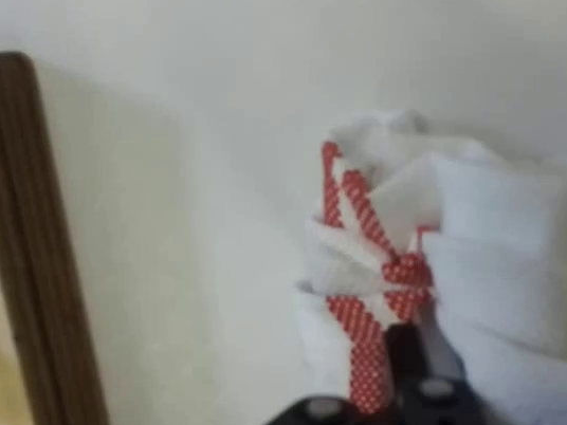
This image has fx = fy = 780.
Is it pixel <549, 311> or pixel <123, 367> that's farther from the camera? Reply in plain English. Looks like pixel <123, 367>.
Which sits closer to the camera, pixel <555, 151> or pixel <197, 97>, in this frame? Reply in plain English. Looks like pixel <555, 151>.
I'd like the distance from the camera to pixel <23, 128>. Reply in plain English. 21.6 cm or so.
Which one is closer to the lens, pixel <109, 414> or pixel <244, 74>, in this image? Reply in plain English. Pixel <244, 74>.
